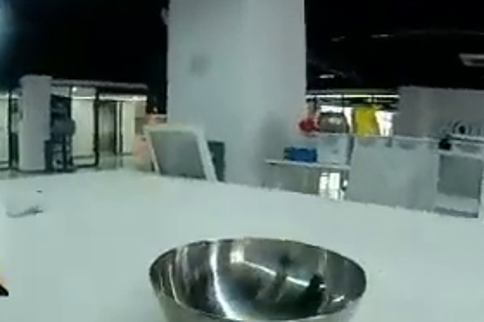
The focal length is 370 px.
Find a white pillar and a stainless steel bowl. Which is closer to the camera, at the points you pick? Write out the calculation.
White pillar: pixel (237, 21), depth ~ 304.8 cm
Stainless steel bowl: pixel (256, 302), depth ~ 35.5 cm
Depths: 35.5 < 304.8
Closer: stainless steel bowl
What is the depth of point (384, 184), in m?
1.66
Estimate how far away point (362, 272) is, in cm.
30.3
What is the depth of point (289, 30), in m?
3.44
